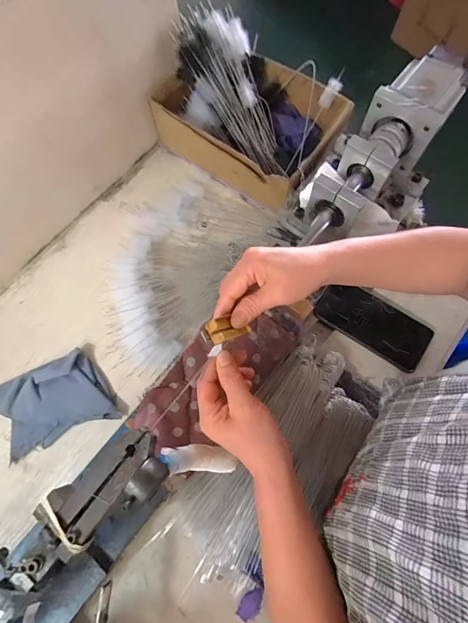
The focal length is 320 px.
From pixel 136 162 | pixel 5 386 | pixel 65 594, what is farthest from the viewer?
pixel 136 162

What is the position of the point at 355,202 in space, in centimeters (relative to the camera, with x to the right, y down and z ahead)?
(13.1, -11.8, 35.0)

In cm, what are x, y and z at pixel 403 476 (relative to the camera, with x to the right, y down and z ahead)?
(13.2, 12.9, 25.2)

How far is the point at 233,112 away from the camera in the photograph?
0.53 meters

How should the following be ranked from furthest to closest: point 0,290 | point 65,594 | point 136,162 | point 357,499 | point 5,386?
1. point 136,162
2. point 0,290
3. point 5,386
4. point 65,594
5. point 357,499

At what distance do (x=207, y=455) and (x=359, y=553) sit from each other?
6.34 inches

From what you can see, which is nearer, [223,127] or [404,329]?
[404,329]

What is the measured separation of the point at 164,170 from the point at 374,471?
0.56 metres

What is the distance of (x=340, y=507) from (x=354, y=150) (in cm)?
37.9

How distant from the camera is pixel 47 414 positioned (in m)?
0.45

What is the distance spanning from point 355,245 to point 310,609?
0.31 m

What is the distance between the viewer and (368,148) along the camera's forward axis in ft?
1.23

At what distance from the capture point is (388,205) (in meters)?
0.46

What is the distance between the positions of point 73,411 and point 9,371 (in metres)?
0.12

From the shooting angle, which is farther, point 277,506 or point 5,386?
point 5,386

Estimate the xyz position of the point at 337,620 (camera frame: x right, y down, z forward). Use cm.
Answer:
(8.1, 24.3, 25.3)

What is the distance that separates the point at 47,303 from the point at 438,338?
59.9cm

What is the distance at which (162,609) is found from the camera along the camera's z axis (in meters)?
0.39

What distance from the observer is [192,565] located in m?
0.40

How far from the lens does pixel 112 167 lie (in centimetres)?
55.7

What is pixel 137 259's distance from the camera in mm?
502

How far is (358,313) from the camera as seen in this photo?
18.93 inches
